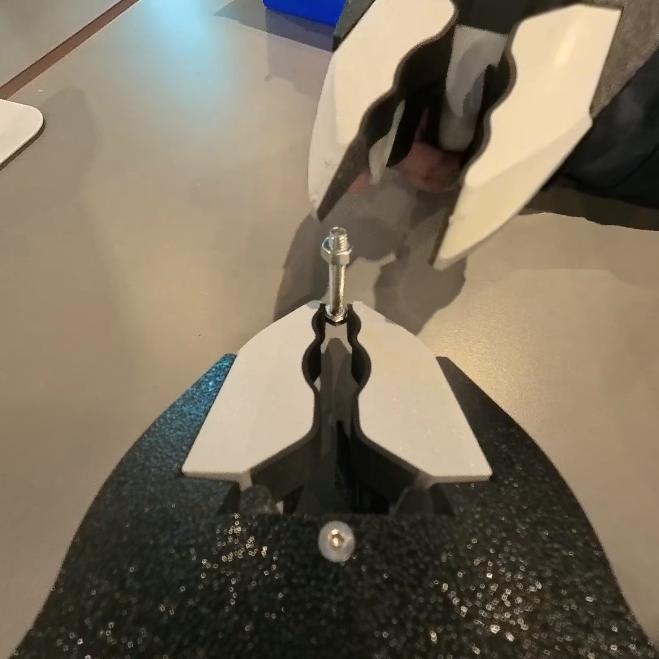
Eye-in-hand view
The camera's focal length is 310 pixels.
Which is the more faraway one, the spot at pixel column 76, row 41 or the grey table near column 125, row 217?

the spot at pixel column 76, row 41

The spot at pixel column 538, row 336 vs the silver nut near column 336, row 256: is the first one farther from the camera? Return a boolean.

true

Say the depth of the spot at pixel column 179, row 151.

0.236 m

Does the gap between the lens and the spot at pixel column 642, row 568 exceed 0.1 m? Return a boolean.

true

